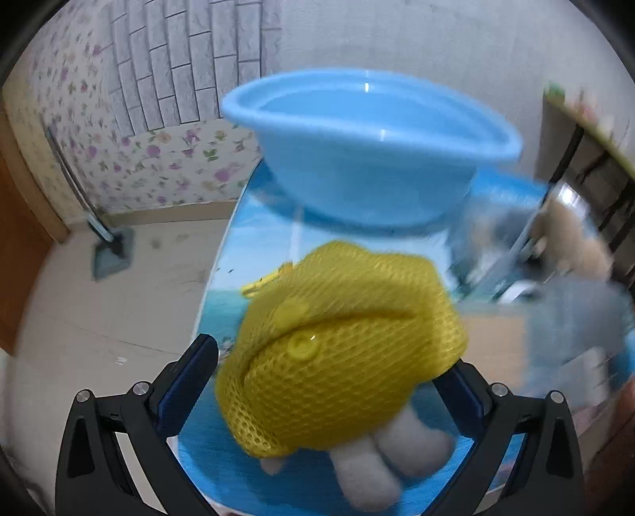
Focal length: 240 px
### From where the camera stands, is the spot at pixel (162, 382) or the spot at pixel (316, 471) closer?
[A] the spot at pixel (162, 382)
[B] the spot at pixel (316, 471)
A

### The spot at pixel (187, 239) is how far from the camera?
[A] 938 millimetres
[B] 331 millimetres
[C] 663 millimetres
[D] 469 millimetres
A

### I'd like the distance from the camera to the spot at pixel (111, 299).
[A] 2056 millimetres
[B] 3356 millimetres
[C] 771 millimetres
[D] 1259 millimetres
C

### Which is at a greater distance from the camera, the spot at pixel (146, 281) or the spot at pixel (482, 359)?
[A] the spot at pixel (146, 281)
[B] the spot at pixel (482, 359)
A

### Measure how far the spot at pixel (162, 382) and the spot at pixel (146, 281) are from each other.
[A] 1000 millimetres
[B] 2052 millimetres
A

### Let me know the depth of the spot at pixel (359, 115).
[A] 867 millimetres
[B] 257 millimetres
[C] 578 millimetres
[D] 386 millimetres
B

